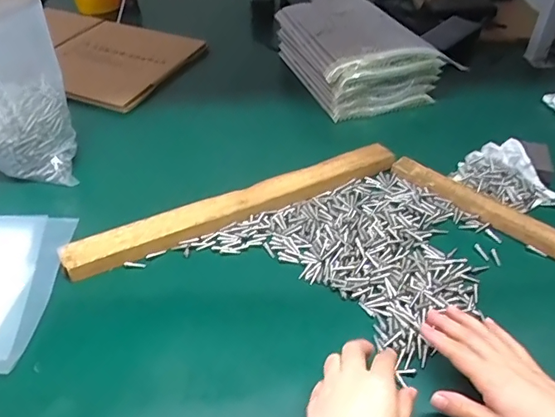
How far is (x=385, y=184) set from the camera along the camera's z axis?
675mm

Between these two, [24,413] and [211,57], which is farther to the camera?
[211,57]

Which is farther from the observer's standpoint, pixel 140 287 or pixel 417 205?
pixel 417 205

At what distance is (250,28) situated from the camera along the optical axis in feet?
3.356

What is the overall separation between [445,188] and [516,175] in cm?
9.8

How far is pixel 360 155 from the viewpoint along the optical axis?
69.9 centimetres

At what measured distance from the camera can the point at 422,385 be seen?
44.4cm

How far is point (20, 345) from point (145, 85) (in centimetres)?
50.3

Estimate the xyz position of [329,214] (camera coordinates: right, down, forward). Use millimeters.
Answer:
(67, 8, 618)

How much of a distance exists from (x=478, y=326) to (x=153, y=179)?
1.793 ft

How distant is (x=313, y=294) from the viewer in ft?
1.754

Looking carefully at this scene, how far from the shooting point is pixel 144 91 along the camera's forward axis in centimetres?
82.0

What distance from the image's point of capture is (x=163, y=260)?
1.858 feet

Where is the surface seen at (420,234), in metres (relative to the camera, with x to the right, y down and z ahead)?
(0.177, 0.032, 0.596)

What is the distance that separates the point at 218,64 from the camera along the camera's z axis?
3.699ft

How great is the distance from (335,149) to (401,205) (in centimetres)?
24.1

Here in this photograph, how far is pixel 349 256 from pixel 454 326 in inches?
5.97

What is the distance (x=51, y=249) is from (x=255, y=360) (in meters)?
0.262

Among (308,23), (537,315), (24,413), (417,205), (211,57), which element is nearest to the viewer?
(24,413)

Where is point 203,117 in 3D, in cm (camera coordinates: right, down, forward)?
(-12.0, -14.8, 79.3)

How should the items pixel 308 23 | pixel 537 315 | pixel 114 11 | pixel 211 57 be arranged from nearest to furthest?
pixel 537 315, pixel 308 23, pixel 114 11, pixel 211 57

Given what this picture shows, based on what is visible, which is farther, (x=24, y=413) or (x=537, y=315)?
(x=537, y=315)

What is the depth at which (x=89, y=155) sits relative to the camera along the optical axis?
0.770 meters
